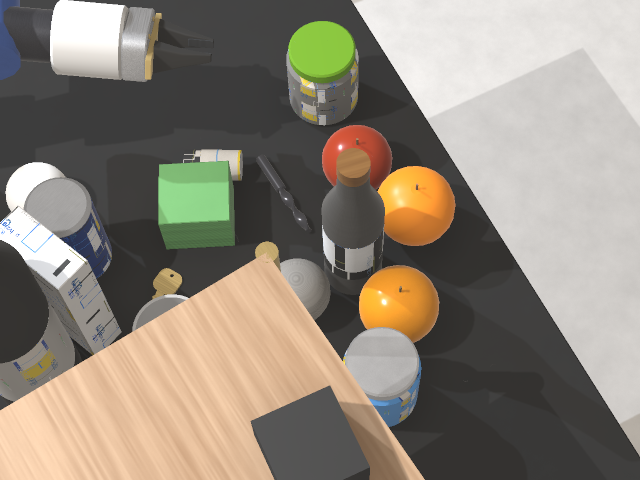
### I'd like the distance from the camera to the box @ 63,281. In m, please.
Approx. 1.09 m.

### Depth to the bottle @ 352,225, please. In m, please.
Approx. 1.14 m.

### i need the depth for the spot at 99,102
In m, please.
Approx. 1.39 m.

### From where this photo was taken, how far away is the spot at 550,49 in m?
Approx. 2.43 m.

